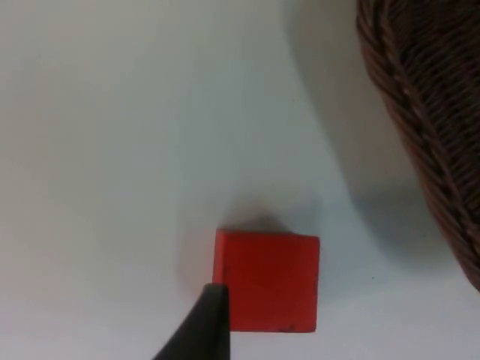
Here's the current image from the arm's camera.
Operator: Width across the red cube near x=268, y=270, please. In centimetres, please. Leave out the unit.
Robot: 5.1
